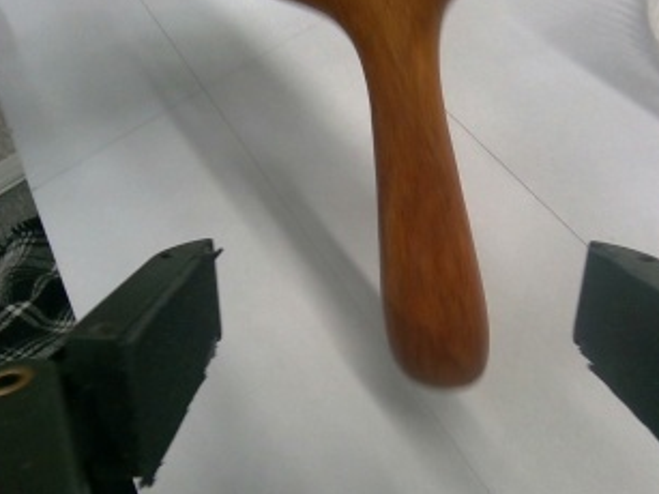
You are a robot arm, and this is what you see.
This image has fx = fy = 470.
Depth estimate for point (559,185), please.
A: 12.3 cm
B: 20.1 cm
B
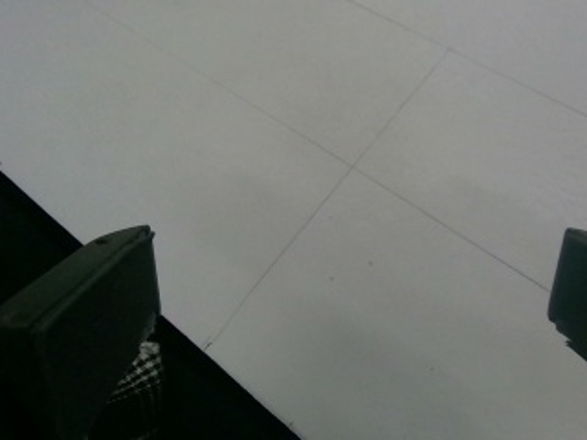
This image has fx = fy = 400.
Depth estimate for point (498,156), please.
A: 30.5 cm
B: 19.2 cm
B
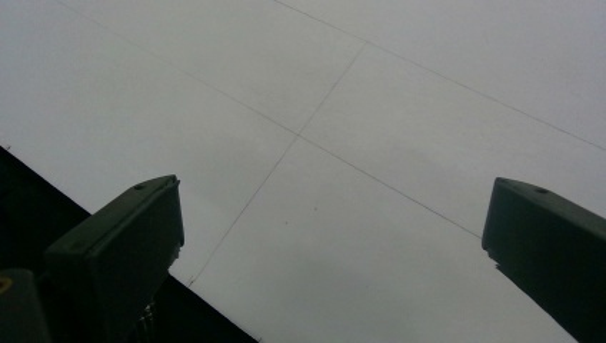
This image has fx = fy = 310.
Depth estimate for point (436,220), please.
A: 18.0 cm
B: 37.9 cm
A
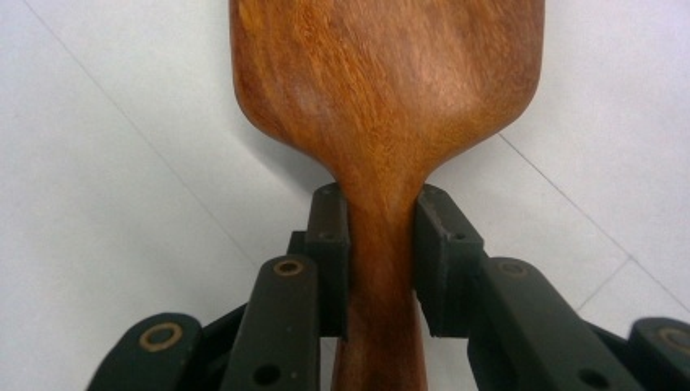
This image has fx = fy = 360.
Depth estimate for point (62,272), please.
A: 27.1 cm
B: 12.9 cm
B
